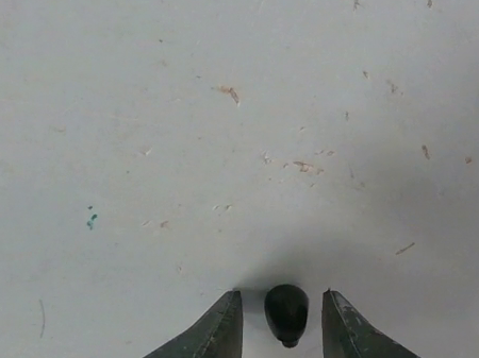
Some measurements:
In which direction and by how much should the end effector translate sideways to align with the black bud, in cm?
Answer:
right 0.2 cm
